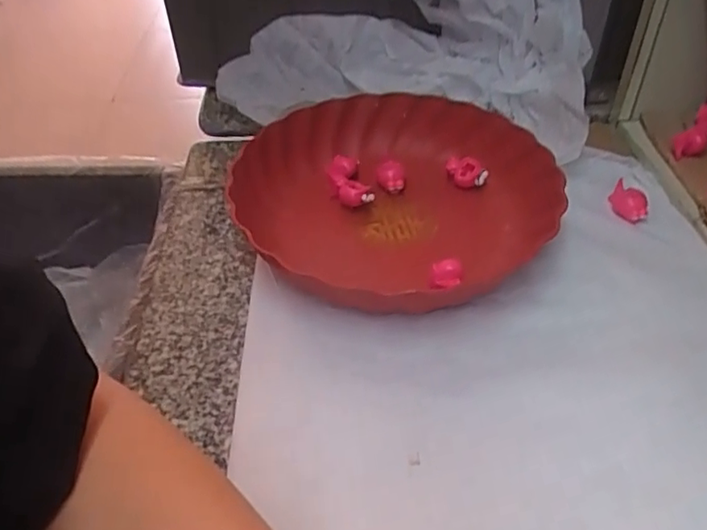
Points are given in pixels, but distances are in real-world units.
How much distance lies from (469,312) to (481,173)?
0.472 ft

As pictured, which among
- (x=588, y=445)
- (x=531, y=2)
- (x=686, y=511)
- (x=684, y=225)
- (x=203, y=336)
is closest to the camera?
(x=686, y=511)

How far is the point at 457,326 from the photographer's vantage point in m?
0.395

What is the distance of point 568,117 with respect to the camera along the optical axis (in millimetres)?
484

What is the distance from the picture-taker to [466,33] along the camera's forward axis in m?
0.545

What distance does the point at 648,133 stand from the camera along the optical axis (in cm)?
54.0

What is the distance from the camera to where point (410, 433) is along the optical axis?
33.7 cm

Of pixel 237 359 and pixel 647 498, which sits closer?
pixel 647 498

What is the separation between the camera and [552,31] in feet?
1.670

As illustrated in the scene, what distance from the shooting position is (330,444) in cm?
33.6

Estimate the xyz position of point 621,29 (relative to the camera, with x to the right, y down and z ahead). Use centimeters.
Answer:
(24.7, -21.8, 54.3)

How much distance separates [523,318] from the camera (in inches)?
15.53

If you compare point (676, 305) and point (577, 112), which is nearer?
point (676, 305)

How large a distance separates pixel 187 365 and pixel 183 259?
0.363 ft

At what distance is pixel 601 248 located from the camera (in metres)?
0.443

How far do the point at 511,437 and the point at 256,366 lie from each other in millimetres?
165

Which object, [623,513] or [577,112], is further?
[577,112]

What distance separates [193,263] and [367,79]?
0.888 feet

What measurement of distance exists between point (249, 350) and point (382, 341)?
0.294ft

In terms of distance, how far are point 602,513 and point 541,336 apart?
0.370ft

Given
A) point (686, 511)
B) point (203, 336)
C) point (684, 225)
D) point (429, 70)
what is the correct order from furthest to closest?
point (429, 70), point (684, 225), point (203, 336), point (686, 511)

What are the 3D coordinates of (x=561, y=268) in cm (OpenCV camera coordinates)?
(14.9, 0.2, 42.4)

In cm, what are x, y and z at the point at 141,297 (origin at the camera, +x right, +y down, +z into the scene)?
(-19.4, 2.9, 54.7)
